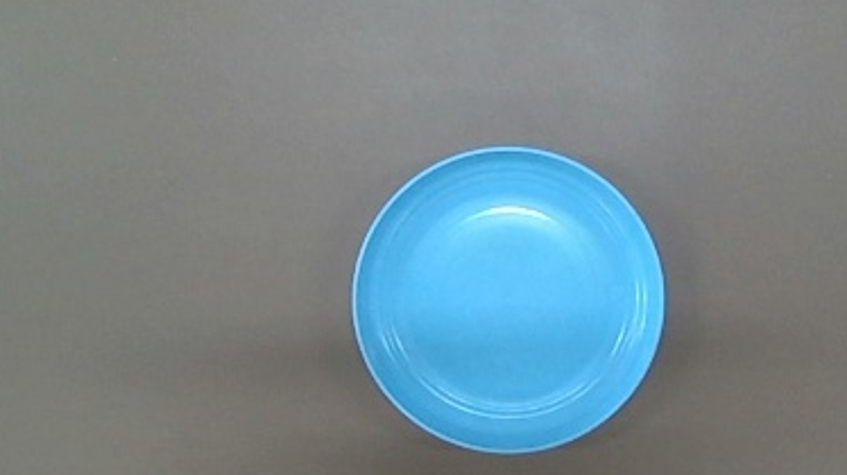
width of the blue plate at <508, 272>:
7.7 inches
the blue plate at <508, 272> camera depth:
22.6 inches
